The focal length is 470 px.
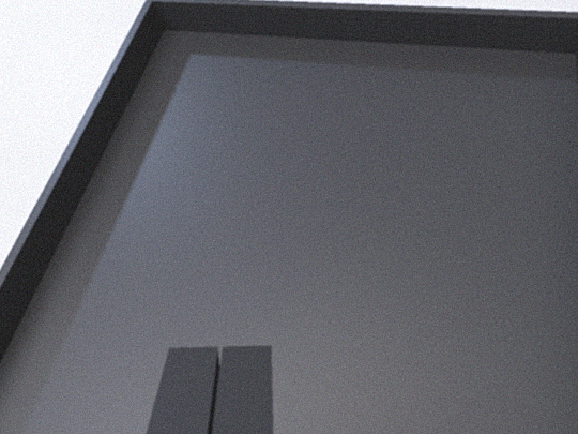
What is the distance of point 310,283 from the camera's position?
0.518ft

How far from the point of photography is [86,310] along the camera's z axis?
0.535 feet

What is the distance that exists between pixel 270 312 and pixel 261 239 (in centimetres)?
2.7

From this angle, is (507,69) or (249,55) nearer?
(507,69)

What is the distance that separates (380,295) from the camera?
0.503 ft

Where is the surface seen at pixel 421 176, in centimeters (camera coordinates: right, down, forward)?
(4.7, -1.5, 17.2)

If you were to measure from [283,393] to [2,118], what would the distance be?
181 mm

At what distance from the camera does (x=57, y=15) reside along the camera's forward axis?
24.8 centimetres

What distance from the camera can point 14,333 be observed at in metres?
0.162

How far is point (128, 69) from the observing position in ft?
0.667

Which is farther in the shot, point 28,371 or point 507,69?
point 507,69

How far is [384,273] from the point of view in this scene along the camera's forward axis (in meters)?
0.156

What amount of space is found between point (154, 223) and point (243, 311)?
1.95 inches

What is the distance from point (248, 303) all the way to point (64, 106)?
134mm

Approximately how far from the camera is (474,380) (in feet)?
0.455

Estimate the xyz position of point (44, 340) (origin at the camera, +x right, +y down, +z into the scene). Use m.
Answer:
(-0.084, 0.042, 0.160)

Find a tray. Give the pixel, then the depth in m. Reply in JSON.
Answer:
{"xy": [318, 238], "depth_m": 0.165}

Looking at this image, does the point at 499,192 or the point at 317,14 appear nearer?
the point at 499,192
